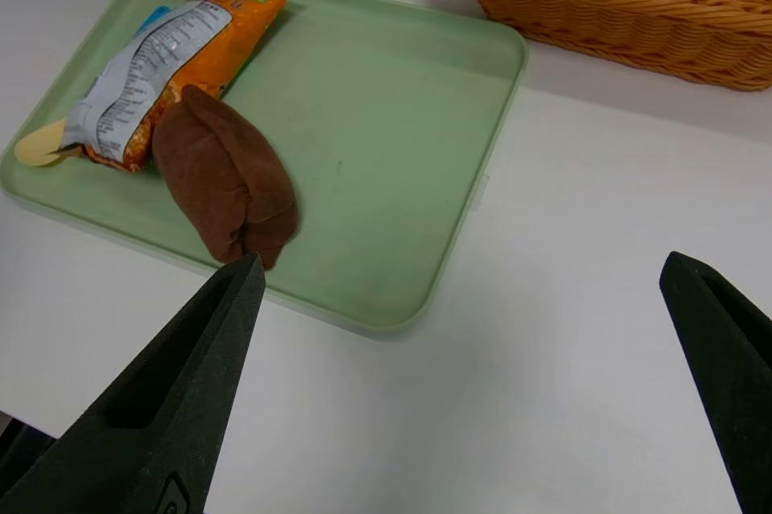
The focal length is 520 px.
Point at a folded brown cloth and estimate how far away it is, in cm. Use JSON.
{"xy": [226, 180], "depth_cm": 32.1}
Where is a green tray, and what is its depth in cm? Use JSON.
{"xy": [396, 160], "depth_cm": 38.9}
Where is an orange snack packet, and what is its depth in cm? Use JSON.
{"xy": [164, 67], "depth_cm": 37.9}
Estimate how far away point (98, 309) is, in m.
0.38
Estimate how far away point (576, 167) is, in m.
0.37
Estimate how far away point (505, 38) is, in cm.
41.0
